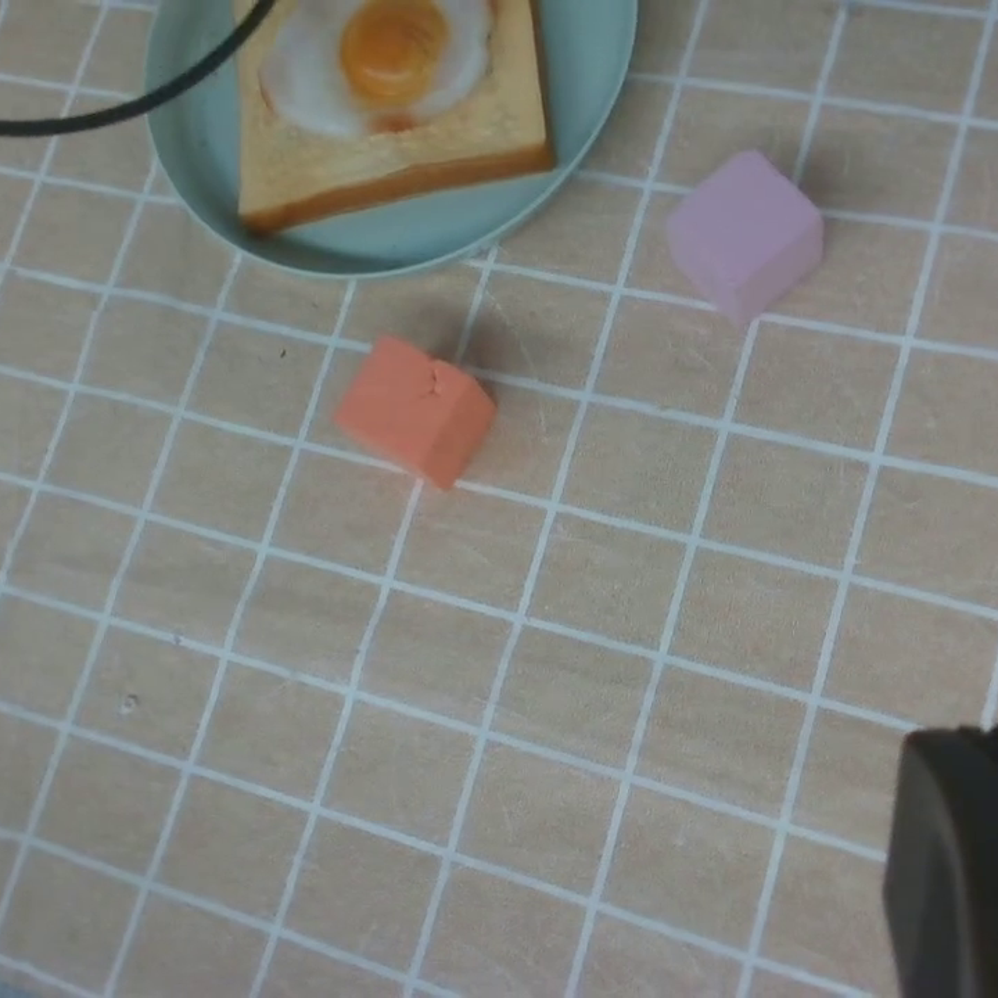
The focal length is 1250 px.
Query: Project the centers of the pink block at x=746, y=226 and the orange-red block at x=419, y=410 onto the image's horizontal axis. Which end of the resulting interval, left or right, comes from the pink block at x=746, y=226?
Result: Right.
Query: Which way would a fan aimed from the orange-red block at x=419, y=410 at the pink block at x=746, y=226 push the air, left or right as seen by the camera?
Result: Right.
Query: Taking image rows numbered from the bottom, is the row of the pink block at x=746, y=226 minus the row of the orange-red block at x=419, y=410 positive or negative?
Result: Positive.
